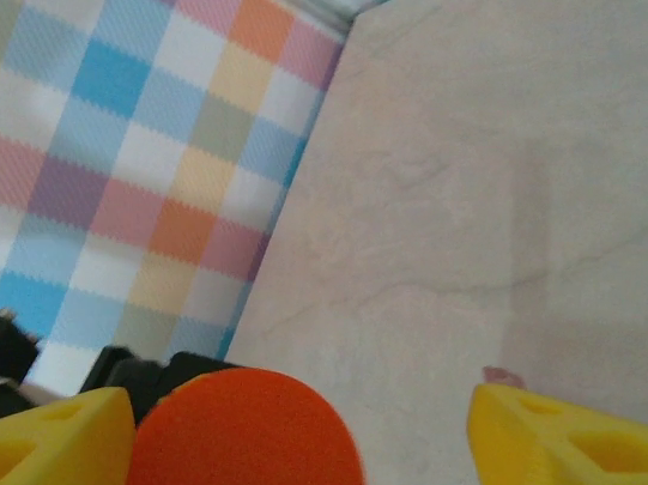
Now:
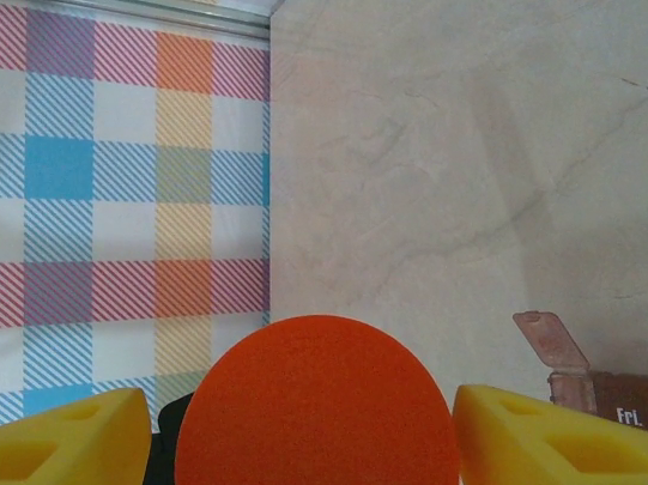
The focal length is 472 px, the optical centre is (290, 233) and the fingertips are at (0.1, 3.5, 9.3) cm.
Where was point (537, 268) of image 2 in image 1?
[517, 336]
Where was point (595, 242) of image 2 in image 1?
[577, 332]
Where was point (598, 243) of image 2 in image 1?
[578, 334]
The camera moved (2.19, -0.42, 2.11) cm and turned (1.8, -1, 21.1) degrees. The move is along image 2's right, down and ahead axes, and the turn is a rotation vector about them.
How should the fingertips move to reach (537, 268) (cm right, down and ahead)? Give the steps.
In image 1: (517, 336)
Lens distortion: small
Without the rotation = (517, 336) rotated by (-1.8, 1, -21.1) degrees = (553, 261)
Shift in x = 553 - 537 = 16 px
Pixels from centre = 553 - 290 = 263 px
Depth = (focal length * move right - pixels from centre * move ahead) / shift = (472 * 2.19 - 263 * 2.11) / 16 = (1033.68 - 554.93) / 16 = 478.75 / 16 = 29.9 cm
Right of the camera: about 15.8 cm
Down from the camera: about 2.2 cm
Offset = (right, down, depth) - fingertips = (15.8, 2.2, 29.9) - (0.1, 3.5, 9.3) = (15.7, -1.3, 20.6) cm
Would closing now pinch that exact spot? no
